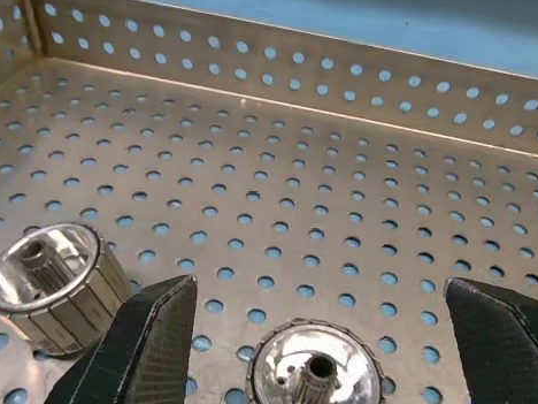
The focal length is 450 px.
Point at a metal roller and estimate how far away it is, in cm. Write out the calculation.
Position in the image: (58, 284)
Endpoints: (16, 330), (105, 242)
Size in the image = sqrt((105 - 16)**2 + (330 - 242)**2) = 125 px
Actual size ~ 3.4 cm
Depth = focal length * actual size / size in the image = 450 * 3.4 / 125 = 12.2 cm
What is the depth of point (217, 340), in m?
0.149
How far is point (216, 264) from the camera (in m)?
0.171
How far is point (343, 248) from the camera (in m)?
0.184
